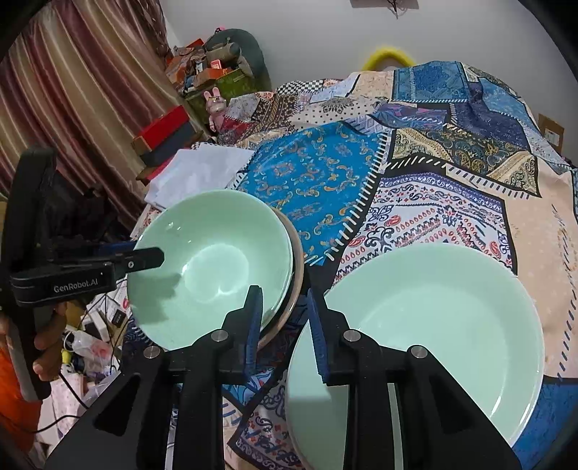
Prompt: Between the plate near (426,325) and the patchwork cloth near (415,188), how much farther out is the latter?
(A) 79 mm
(B) 152 mm
Response: (A)

Prompt: Need to know how much deeper the point at (388,207) is than the point at (286,328).
(A) 84 mm
(B) 53 mm
(C) 34 mm
(D) 132 mm
Response: (C)

Prompt: From the camera, how far is the point at (270,131)?
(A) 6381 mm
(B) 745 mm
(C) 3119 mm
(D) 1525 mm
Response: (B)

Prompt: depth check: the point at (337,425) beyond the point at (168,222)?
(A) No
(B) Yes
Response: (A)

Prompt: Quick one: depth of the point at (474,261)?
(A) 121 mm
(B) 33 mm
(C) 64 mm
(D) 18 mm
Response: (A)

Prompt: What's the camera depth reading for the point at (339,273)?
(A) 189 mm
(B) 302 mm
Response: (A)

Prompt: how far apart the patchwork cloth near (415,188) and the plate near (426,325)
(A) 79 mm
(B) 43 mm
(C) 146 mm
Response: (C)

Prompt: Estimate the distance that separates the point at (168,222) and the point at (286,328).
(A) 142 mm
(B) 30 mm
(C) 309 mm
(D) 65 mm
Response: (A)

